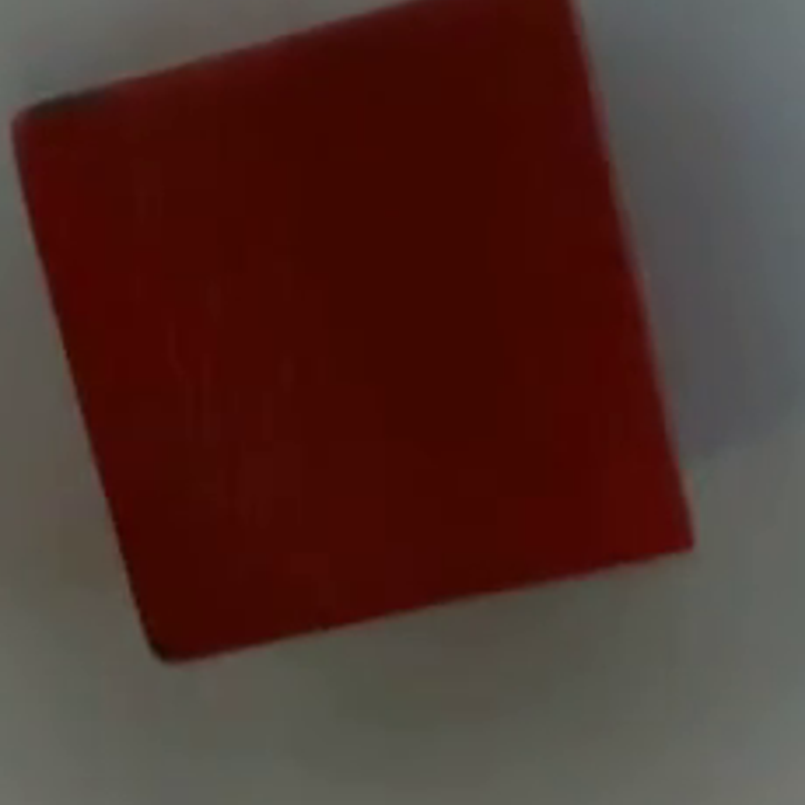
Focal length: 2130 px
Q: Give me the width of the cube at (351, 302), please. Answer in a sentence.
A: Width-wise, the cube at (351, 302) comes in at 4.8 centimetres.
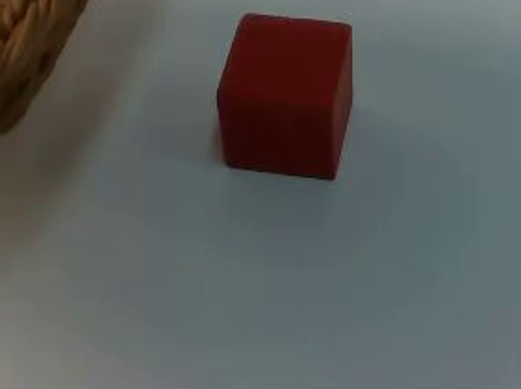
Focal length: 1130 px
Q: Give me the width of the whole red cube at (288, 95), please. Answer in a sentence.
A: Width-wise, the whole red cube at (288, 95) comes in at 6.0 centimetres.
